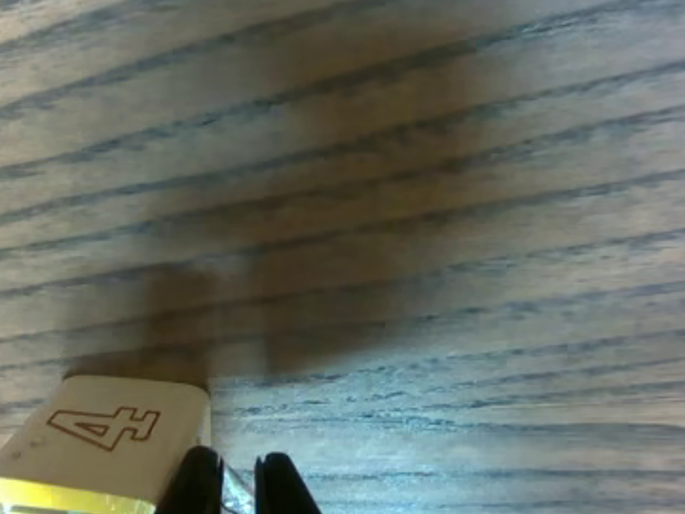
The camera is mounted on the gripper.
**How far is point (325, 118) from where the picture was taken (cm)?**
approximately 9.5 cm

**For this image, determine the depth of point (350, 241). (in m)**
approximately 0.101 m

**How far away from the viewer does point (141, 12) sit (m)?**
approximately 0.090 m

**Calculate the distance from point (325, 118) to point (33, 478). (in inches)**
approximately 2.8 in

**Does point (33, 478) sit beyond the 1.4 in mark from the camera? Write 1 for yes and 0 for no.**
1

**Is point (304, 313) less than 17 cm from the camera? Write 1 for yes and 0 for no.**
1

